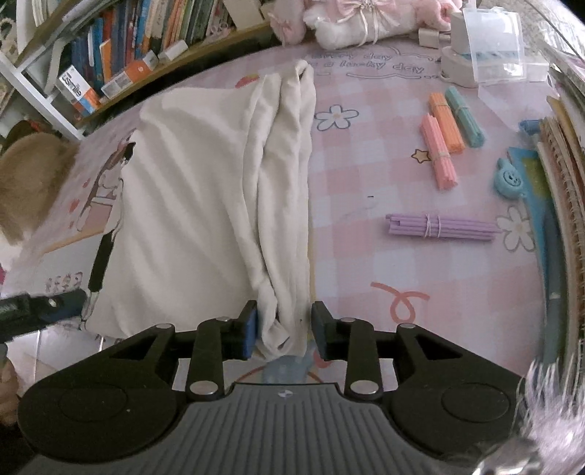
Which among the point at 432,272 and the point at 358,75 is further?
the point at 358,75

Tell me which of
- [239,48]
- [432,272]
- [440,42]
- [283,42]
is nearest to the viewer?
[432,272]

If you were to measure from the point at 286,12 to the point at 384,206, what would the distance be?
0.34 m

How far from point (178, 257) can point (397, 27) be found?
37.8 cm

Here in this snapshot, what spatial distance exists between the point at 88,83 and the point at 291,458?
2.643ft

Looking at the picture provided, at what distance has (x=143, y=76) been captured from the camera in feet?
1.49

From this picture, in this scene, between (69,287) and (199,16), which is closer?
(69,287)

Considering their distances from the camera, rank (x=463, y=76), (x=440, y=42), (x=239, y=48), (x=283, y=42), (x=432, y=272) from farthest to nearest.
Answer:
(x=239, y=48) > (x=283, y=42) > (x=440, y=42) > (x=463, y=76) > (x=432, y=272)

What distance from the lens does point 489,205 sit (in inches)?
6.17

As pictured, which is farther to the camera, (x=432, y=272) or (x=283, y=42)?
(x=283, y=42)

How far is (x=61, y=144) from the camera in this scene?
49.9 cm

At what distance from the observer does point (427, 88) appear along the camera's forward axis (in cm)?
22.6

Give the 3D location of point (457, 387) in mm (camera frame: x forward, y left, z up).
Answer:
(49, -42, -35)

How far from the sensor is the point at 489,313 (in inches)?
5.11

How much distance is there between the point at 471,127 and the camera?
0.575 feet

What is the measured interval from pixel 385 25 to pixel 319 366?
389mm

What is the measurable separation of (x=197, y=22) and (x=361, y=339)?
1.980ft

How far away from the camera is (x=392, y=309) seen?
0.15m

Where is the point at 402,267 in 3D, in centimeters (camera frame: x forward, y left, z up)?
(16.4, -7.7, -1.6)

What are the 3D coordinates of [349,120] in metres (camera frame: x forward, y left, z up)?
(0.238, -0.063, 0.118)

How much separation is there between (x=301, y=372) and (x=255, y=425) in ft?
0.39

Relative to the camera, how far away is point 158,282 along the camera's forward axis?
179mm

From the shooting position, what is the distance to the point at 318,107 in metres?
0.26
